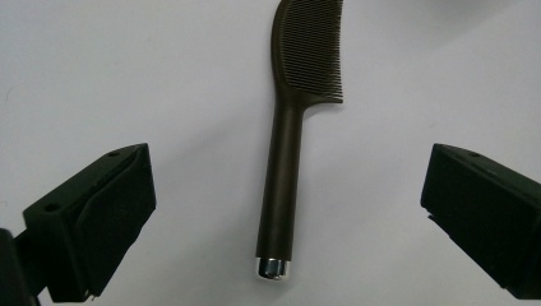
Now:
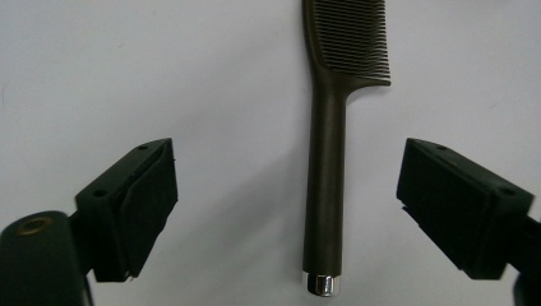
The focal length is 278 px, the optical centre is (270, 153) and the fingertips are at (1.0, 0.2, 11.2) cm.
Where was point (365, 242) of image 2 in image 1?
[319, 239]
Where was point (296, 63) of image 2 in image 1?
[264, 83]
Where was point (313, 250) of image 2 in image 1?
[265, 238]
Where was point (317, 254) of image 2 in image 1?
[268, 241]
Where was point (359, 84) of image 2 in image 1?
[314, 101]
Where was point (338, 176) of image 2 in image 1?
[292, 174]
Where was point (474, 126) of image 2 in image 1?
[416, 142]
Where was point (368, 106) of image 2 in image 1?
[323, 121]
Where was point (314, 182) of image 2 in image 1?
[270, 178]
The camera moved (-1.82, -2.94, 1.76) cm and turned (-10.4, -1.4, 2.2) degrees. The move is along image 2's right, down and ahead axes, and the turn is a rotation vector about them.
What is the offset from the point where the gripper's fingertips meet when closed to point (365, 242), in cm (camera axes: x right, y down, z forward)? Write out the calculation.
Same point in image 1: (319, 239)
Lens distortion: small
With the camera's turn undone = (319, 239) rotated by (10.4, 1.4, -2.2) degrees = (326, 184)
Disparity in y = 184 − 242 = -58 px
Pixels from centre = 184 − 153 = 31 px
Depth = (focal length × move down − pixels from centre × move ahead) / disparity = (278 × (-2.94) − 31 × 1.76) / (-58) = (-817.32 − 54.56) / (-58) = -871.88 / (-58) = 15.0 cm
Right of the camera = (x − centre x) × depth / focal length = (365 − 270) × 15.0 / 278 = 5.1 cm
Down from the camera = (y − centre y) × depth / focal length = (242 − 153) × 15.0 / 278 = 4.8 cm
Offset = (right, down, depth) − fingertips = (5.1, 4.8, 15.0) − (1.0, 0.2, 11.2) = (4.1, 4.6, 3.8) cm
Between the fingers? no
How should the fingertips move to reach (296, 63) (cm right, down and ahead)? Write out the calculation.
Same point in image 1: (264, 83)
Lens distortion: small
With the camera's turn undone = (264, 83) rotated by (10.4, 1.4, -2.2) degrees = (267, 26)
Disparity in y = 26 − 63 = -37 px
Pixels from centre = 26 − 153 = -127 px
Depth = (focal length × move down − pixels from centre × move ahead) / disparity = (278 × (-2.94) − (-127) × 1.76) / (-37) = (-817.32 − (-223.52)) / (-37) = -593.8 / (-37) = 16.0 cm
Right of the camera = (x − centre x) × depth / focal length = (296 − 270) × 16.0 / 278 = 1.5 cm
Down from the camera = (y − centre y) × depth / focal length = (63 − 153) × 16.0 / 278 = -5.2 cm
Offset = (right, down, depth) − fingertips = (1.5, -5.2, 16.0) − (1.0, 0.2, 11.2) = (0.5, -5.4, 4.8) cm
Between the fingers? no
